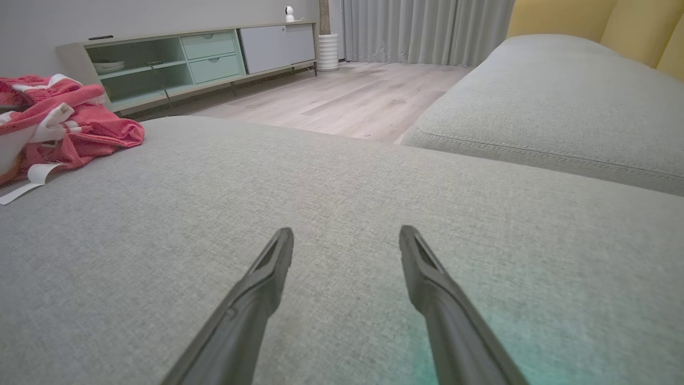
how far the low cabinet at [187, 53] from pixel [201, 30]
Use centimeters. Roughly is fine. roughly 18 centimeters
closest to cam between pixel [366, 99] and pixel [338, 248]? pixel [338, 248]
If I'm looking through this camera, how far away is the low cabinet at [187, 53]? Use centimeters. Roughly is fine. roughly 169 centimeters
